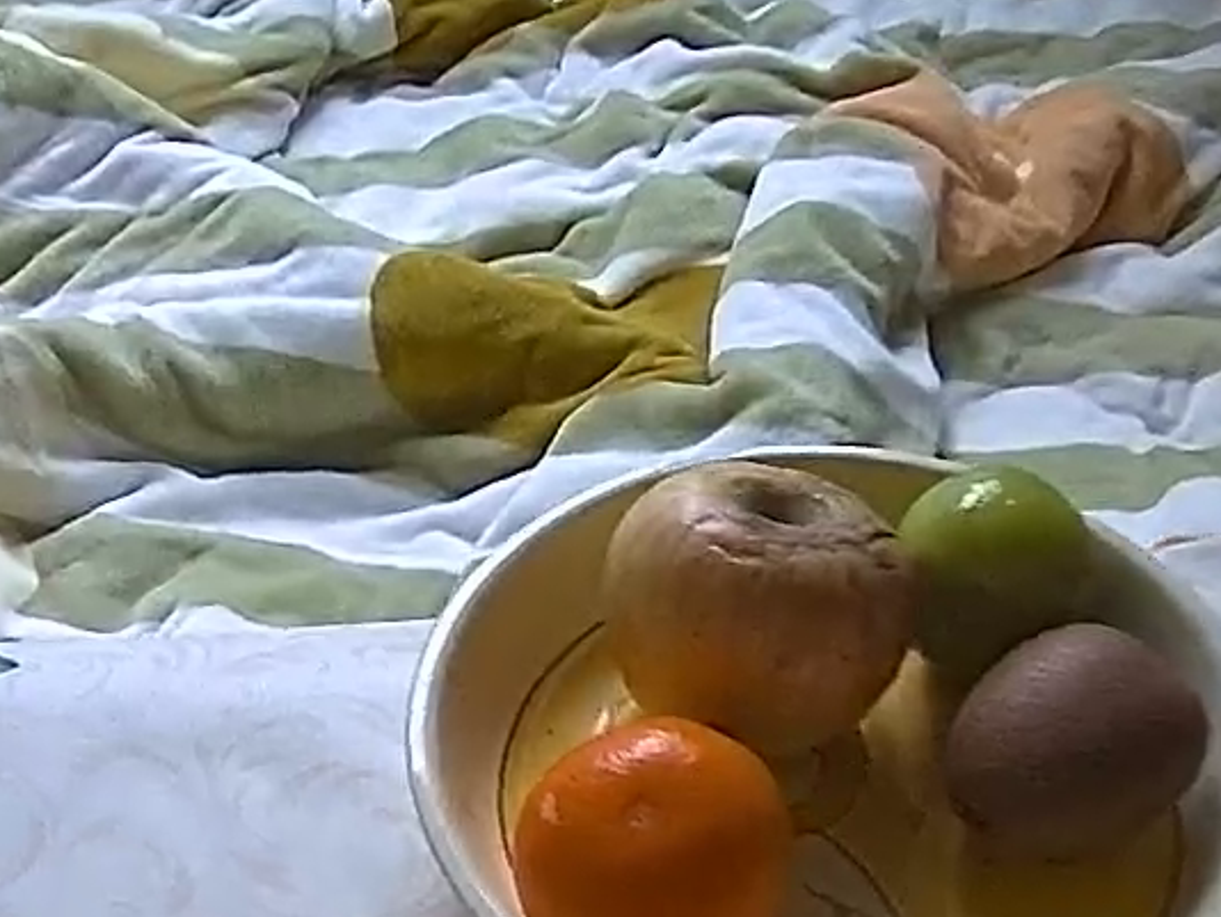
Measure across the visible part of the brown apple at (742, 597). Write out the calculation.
Actual span ≈ 7.0 cm
Opposite edges: (609, 541), (901, 665)
Span in pixels = √((901 - 609)² + (665 - 541)²) = 317 px
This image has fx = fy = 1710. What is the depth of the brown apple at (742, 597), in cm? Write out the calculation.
Distance = focal length · actual span / span in pixels = 1710 · 7.0 / 317 = 37.8 cm
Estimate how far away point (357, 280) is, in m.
0.804
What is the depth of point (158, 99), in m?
1.009
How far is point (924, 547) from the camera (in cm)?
40.2
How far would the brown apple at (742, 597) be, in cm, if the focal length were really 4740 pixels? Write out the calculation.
Distance = focal length · actual span / span in pixels = 4740 · 7.0 / 317 = 104.7 cm
